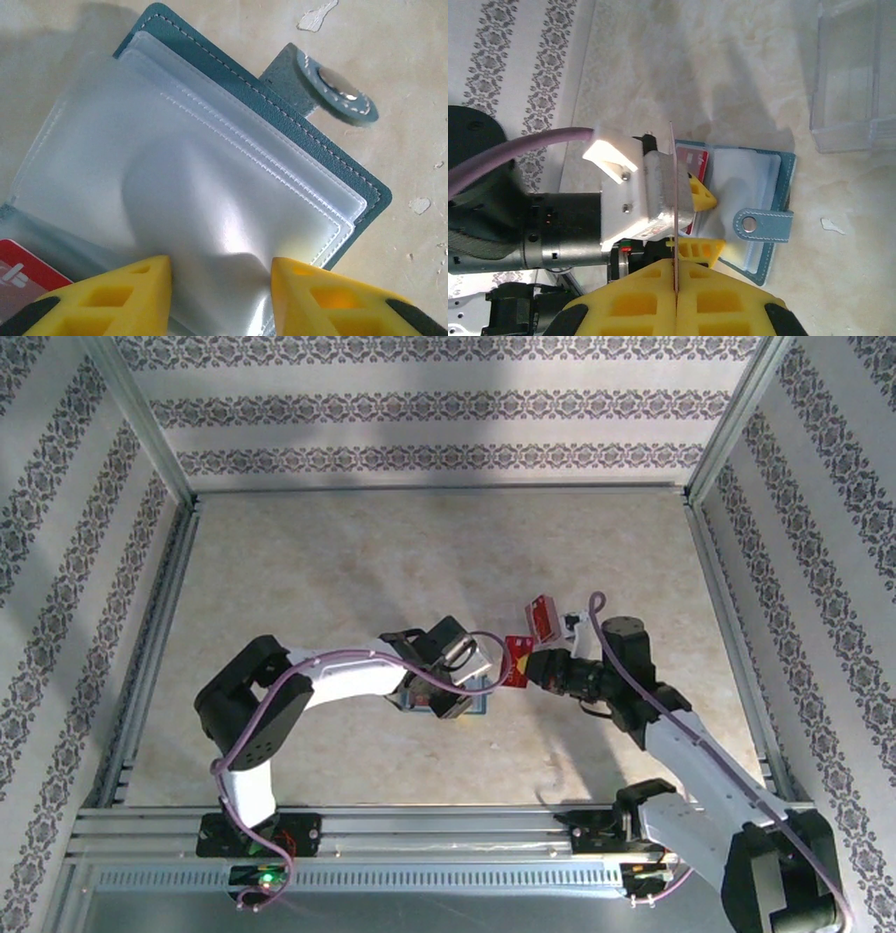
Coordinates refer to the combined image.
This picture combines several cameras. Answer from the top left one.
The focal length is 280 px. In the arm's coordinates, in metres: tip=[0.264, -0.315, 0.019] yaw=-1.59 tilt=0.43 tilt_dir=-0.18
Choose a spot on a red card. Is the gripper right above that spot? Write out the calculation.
Red card: at (17, 273)
Spot straight below the gripper: (221, 270)
Error right in the picture ≈ -0.066 m
Error up in the picture ≈ 0.001 m
Picture right, in the arm's axes = (cos(yaw), sin(yaw)) = (cos(-1.59), sin(-1.59)) = (-0.019, -1.000)
Picture up, in the arm's axes = (-sin(yaw), cos(yaw)) = (1.000, -0.019)
Move = error right × picture right + error up × picture up = -0.066 × (-0.019, -1.000) + 0.001 × (1.000, -0.019) = (0.002, 0.066) m
New position = tip + move = (0.264, -0.315) + (0.002, 0.066) = (0.266, -0.249) m
Length of the move = √(0.002² + 0.066²) = 0.066 m
Lined up (within 0.02 m)? 0.066 ≥ 0.02, so no
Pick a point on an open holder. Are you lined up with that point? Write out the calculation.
Open holder: at (293, 127)
Spot straight below the gripper: (221, 270)
Error right in the picture ≈ 0.023 m
Error up in the picture ≈ 0.049 m
Picture right, in the arm's axes = (cos(yaw), sin(yaw)) = (cos(-1.59), sin(-1.59)) = (-0.019, -1.000)
Picture up, in the arm's axes = (-sin(yaw), cos(yaw)) = (1.000, -0.019)
Move = error right × picture right + error up × picture up = 0.023 × (-0.019, -1.000) + 0.049 × (1.000, -0.019) = (0.049, -0.024) m
New position = tip + move = (0.264, -0.315) + (0.049, -0.024) = (0.313, -0.339) m
Length of the move = √(0.049² + (-0.024)²) = 0.055 m
Lined up (within 0.02 m)? 0.055 ≥ 0.02, so no
